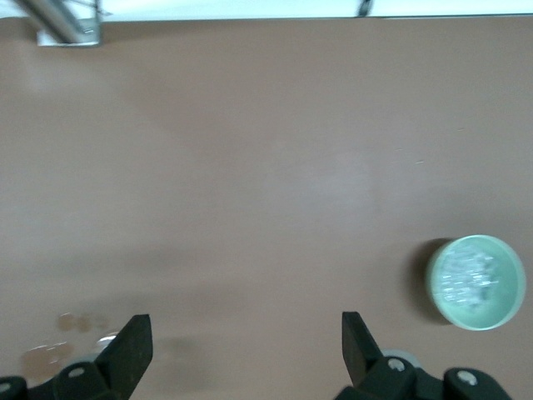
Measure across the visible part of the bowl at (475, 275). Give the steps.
True span ≈ 13.3 cm
Edges: (463, 238), (489, 328)
Span in pixels = sqrt((489 - 463)^2 + (328 - 238)^2) = 94 px
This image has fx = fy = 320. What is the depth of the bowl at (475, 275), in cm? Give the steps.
Distance from the camera = focal length * true span / span in pixels = 320 * 13.3 / 94 = 45.3 cm
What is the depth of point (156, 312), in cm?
47.0
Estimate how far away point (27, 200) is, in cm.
46.3
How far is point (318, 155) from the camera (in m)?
0.502
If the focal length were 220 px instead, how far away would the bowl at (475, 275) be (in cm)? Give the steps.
Distance from the camera = focal length * true span / span in pixels = 220 * 13.3 / 94 = 31.1 cm
